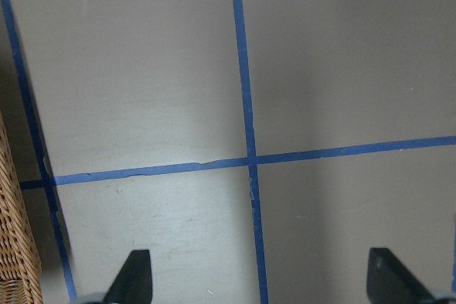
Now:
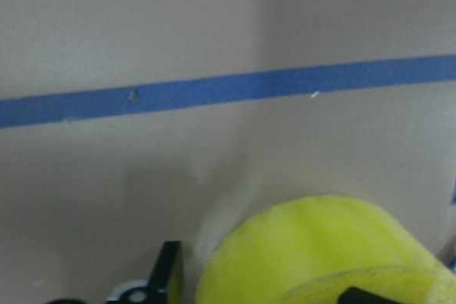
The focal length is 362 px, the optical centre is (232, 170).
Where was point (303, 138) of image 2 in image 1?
[396, 165]
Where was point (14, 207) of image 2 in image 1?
[292, 188]
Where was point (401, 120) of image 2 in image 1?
[433, 159]
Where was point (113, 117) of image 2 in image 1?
[330, 157]
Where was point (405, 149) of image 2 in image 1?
[436, 170]
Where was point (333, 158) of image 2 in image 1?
[407, 173]
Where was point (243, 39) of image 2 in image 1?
[376, 132]
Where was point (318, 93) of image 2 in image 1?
[401, 149]
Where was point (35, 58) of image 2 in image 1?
[309, 138]
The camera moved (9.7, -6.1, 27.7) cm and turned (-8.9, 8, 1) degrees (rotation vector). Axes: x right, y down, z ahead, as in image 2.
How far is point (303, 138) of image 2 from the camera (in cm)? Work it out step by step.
Same point in image 1: (396, 165)
Lens distortion: small
Corrected for the turn = (396, 165) rotated by (8.9, -8, -1) degrees = (340, 107)
Parallax in x = 340 − 303 = 37 px
Pixels from centre = 340 − 232 = 108 px
Depth = (focal length × move right − pixels from centre × move ahead) ÷ parallax = (362 × 9.7 − 108 × 27.7) ÷ 37 = (3511.4 − 2991.6) ÷ 37 = 519.8 ÷ 37 = 14.0 cm
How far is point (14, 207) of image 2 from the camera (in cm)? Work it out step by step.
Same point in image 1: (292, 188)
Lens distortion: small
Corrected for the turn = (292, 188) rotated by (8.9, -8, -1) degrees = (241, 131)
Parallax in x = 241 − 14 = 227 px
Pixels from centre = 241 − 232 = 9 px
Depth = (focal length × move right − pixels from centre × move ahead) ÷ parallax = (362 × 9.7 − 9 × 27.7) ÷ 227 = (3511.4 − 249.3) ÷ 227 = 3262.1 ÷ 227 = 14.4 cm
